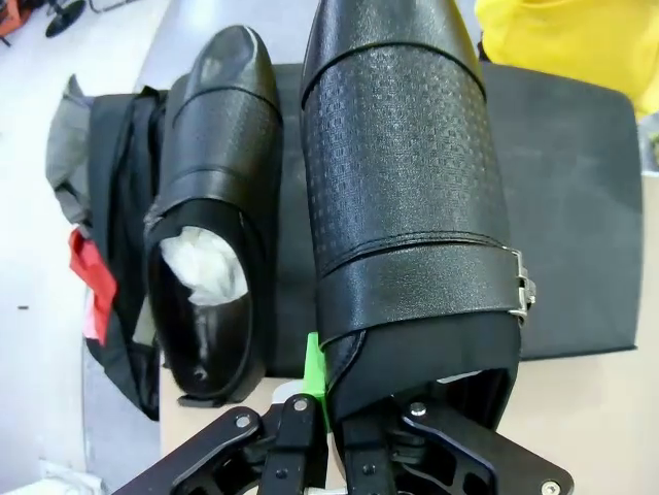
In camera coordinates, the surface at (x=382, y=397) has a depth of 0.09 m.
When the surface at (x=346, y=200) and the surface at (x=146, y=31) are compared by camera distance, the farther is the surface at (x=146, y=31).
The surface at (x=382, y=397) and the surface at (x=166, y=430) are 0.33 m apart.
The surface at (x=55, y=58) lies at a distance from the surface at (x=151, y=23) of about 0.75 m.
